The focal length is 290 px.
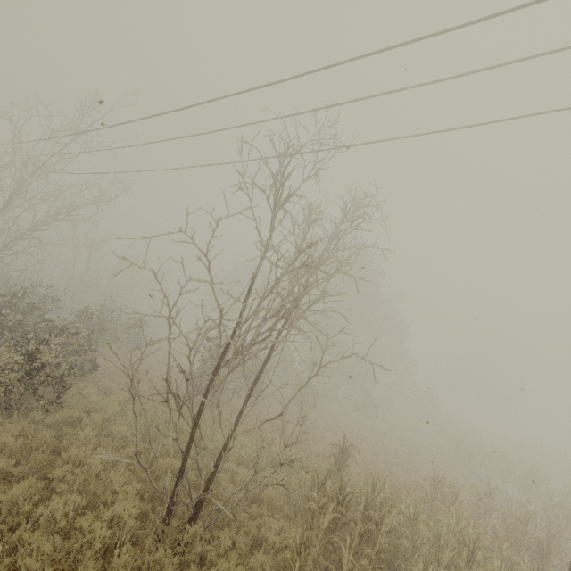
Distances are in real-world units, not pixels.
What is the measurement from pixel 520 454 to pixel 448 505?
25825 millimetres

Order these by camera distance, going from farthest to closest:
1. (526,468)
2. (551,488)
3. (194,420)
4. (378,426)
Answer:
1. (526,468)
2. (378,426)
3. (551,488)
4. (194,420)

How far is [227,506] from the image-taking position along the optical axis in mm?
6180

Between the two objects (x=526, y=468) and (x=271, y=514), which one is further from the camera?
(x=526, y=468)

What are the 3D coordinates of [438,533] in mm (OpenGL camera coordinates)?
(3729, -6055, -6957)

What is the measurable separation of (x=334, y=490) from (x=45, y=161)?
22.6 m

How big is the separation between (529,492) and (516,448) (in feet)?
58.0

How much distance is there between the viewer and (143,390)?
13.4m

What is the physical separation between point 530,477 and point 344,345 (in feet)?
51.7

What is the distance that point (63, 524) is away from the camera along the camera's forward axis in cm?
512

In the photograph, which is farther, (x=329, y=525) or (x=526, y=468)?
(x=526, y=468)

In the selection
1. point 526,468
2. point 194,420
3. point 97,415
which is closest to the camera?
point 194,420

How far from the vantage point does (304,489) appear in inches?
371

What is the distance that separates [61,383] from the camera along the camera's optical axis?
32.1 ft

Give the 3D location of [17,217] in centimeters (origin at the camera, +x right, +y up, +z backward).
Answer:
(-1500, 382, -1597)

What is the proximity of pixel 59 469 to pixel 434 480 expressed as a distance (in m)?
11.4

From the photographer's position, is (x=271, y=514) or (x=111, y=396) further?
(x=111, y=396)

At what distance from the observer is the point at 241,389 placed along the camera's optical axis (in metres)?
19.7

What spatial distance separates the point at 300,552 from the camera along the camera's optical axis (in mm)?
5348

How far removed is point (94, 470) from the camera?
682 centimetres
